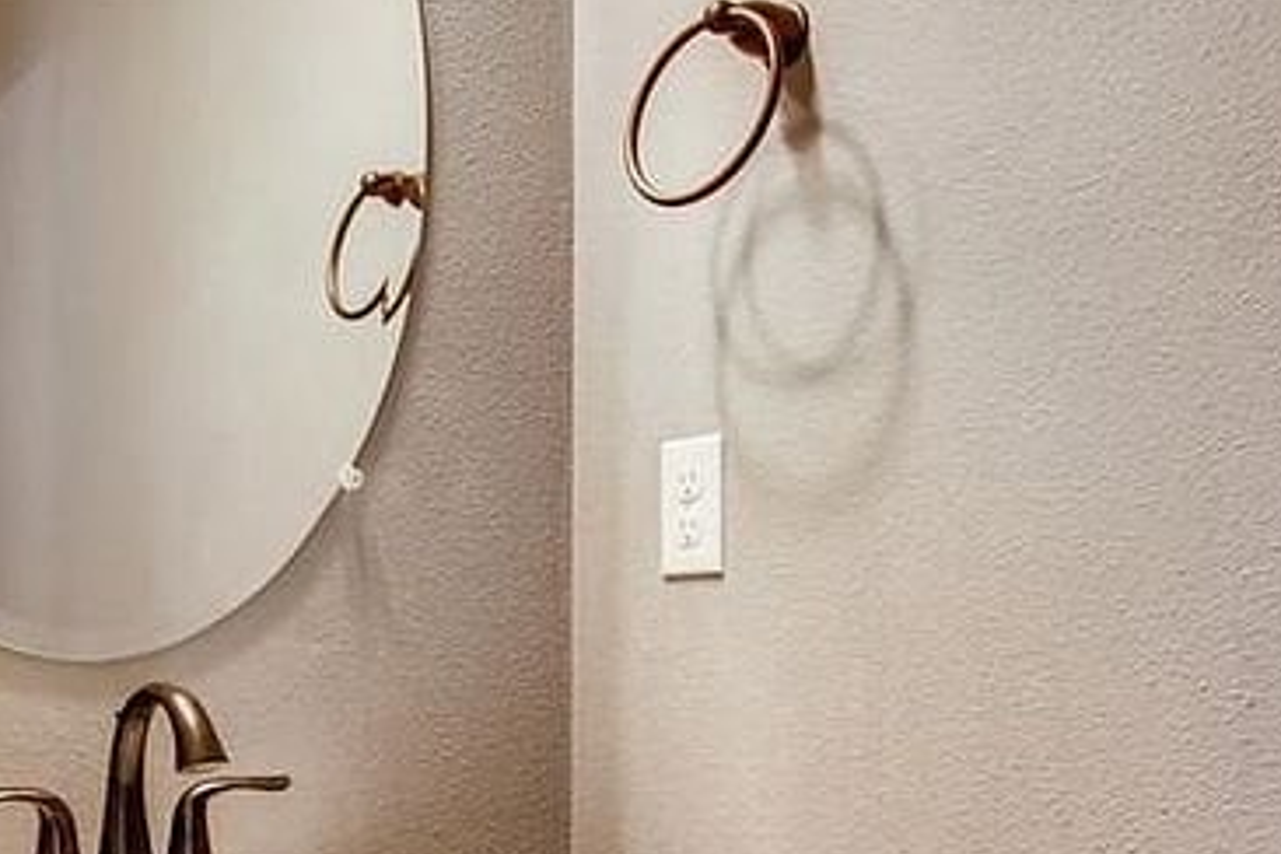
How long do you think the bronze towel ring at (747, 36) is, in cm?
17 centimetres
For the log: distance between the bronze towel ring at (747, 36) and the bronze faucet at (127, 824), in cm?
71 centimetres
